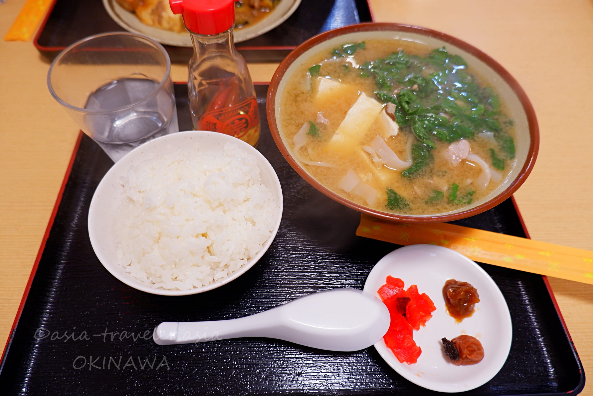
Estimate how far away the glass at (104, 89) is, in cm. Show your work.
Opposite edges: (90, 36), (143, 142)
Physical size: about 10.1 cm
Size in pixels = sqrt((143 - 90)^2 + (142 - 36)^2) = 119 px
Focal length: about 380 px
Distance = focal length * physical size / size in pixels = 380 * 10.1 / 119 = 32.3 cm
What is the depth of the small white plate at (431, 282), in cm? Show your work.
Opposite edges: (373, 344), (510, 343)
Physical size: about 10.3 cm
Size in pixels = sqrt((510 - 373)^2 + (344 - 343)^2) = 137 px
Distance = focal length * physical size / size in pixels = 380 * 10.3 / 137 = 28.6 cm
